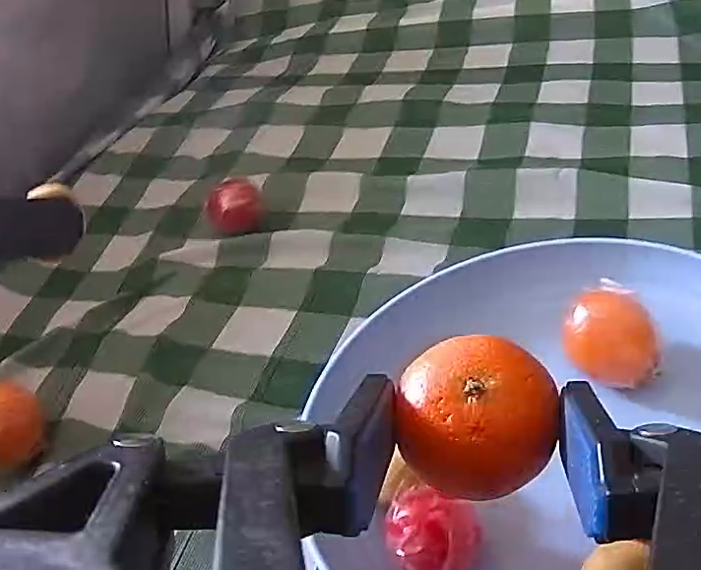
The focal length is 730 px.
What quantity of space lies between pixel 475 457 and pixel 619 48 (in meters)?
0.441

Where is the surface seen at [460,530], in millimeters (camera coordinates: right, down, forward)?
(32, 77, 222)

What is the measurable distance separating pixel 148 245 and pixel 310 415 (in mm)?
203

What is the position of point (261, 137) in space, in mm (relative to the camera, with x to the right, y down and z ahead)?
(-62, -100, 497)

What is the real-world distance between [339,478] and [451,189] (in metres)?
0.320

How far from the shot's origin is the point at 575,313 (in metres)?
0.273

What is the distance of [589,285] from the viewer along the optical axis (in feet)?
1.005

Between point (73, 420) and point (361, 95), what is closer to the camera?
point (73, 420)

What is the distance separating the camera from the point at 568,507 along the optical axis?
24.1 cm

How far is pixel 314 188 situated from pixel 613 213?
0.175 m

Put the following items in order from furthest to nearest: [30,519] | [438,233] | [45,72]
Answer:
[45,72]
[438,233]
[30,519]

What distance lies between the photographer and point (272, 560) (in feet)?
0.231

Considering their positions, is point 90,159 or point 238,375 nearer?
point 238,375

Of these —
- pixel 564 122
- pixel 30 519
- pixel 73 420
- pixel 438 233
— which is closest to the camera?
pixel 30 519

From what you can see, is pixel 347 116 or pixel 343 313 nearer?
pixel 343 313

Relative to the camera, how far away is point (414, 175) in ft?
1.415

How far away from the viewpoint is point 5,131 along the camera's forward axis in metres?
0.450

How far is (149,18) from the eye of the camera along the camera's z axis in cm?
56.3

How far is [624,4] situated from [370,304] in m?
0.322

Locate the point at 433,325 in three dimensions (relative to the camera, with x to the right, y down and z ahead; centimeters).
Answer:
(3.5, 1.7, 30.8)

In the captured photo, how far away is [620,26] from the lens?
0.495 m

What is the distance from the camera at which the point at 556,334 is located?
302 mm

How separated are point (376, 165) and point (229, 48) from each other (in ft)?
0.907
